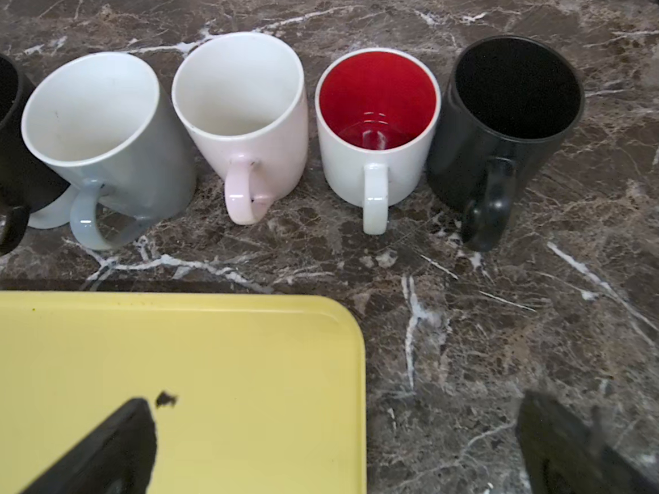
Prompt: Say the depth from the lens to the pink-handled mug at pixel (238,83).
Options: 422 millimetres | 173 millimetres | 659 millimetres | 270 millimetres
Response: 270 millimetres

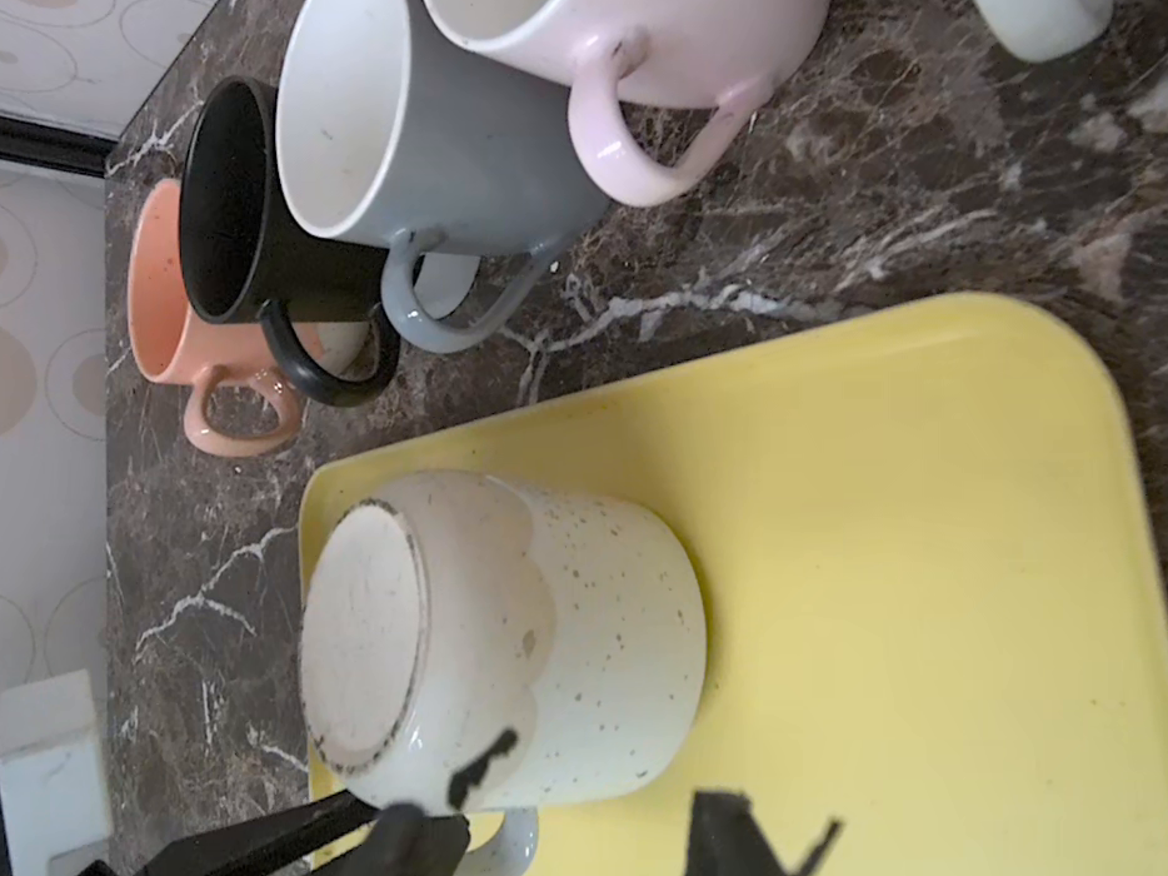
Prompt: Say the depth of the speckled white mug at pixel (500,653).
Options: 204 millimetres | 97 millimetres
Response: 204 millimetres

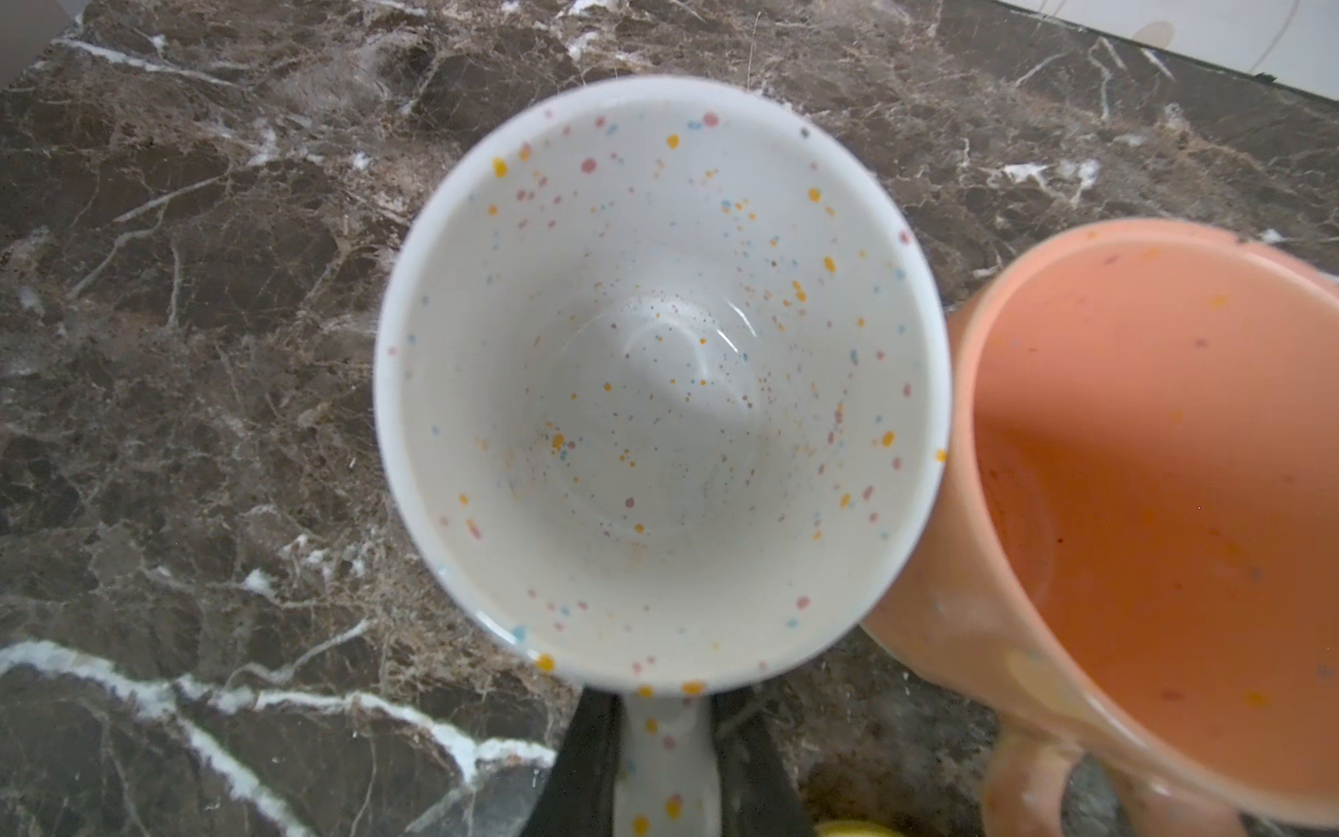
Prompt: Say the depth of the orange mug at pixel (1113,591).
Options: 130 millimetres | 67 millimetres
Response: 130 millimetres

